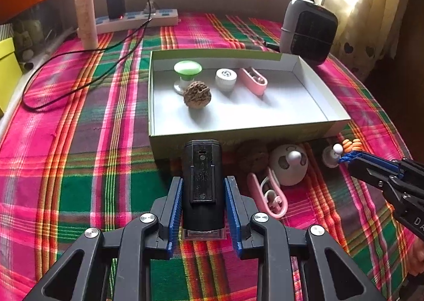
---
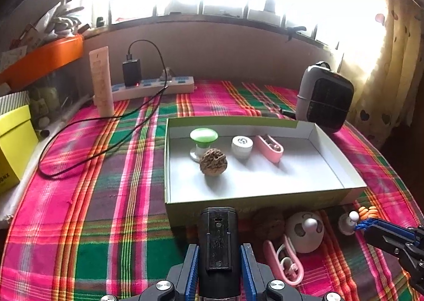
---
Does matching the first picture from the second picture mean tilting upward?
No.

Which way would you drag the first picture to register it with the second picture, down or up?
Down.

